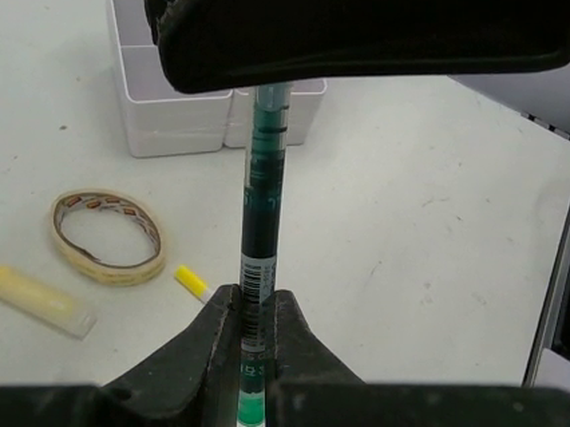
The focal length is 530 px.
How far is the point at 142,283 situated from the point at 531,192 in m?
0.440

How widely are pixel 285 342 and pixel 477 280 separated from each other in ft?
1.457

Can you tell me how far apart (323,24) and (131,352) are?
33.8 cm

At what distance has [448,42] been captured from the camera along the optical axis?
0.353 ft

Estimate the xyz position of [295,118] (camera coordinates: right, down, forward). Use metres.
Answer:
(0.010, -0.094, 0.529)

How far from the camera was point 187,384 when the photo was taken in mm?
79

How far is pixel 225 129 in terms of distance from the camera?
1.672ft

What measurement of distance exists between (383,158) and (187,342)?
1.650 feet

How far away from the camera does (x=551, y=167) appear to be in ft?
2.086

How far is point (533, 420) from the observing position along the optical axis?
0.106 feet

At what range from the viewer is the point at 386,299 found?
1.528 feet

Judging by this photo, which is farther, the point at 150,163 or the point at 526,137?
the point at 526,137

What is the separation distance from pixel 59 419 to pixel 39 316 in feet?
1.292

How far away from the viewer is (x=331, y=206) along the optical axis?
52.0 centimetres

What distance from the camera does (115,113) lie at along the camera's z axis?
21.06 inches

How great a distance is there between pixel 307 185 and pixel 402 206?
0.330 feet

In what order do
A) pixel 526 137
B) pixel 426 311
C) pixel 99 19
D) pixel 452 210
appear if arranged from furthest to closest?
pixel 526 137
pixel 99 19
pixel 452 210
pixel 426 311

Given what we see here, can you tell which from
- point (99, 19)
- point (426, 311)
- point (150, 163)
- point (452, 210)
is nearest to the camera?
point (426, 311)

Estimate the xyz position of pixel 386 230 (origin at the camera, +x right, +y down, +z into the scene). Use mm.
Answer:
(99, 17, 515)

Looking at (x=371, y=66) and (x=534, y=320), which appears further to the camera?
(x=534, y=320)

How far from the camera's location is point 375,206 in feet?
1.749

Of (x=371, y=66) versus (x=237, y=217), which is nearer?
(x=371, y=66)

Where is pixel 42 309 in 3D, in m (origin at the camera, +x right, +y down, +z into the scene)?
(-0.179, 0.071, 0.380)
